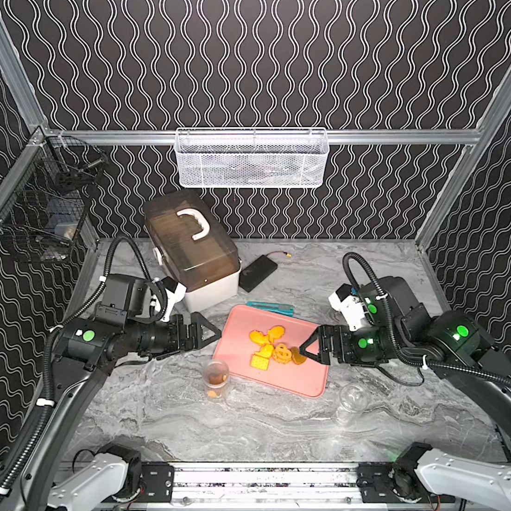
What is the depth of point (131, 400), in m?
0.881
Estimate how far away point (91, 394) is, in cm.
46.5
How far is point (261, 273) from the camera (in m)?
1.103
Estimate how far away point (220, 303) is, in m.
1.054
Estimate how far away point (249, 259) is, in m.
1.176
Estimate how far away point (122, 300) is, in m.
0.529
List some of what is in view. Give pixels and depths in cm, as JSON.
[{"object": "clear jar dark cookies", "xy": [216, 375], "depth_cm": 85.1}, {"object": "square waffle cookie", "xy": [256, 361], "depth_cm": 92.7}, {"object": "black battery pack", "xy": [260, 268], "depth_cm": 112.2}]
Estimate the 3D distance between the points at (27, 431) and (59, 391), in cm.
5.4
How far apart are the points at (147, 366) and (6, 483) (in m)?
0.549
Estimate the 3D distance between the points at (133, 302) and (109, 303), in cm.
3.7
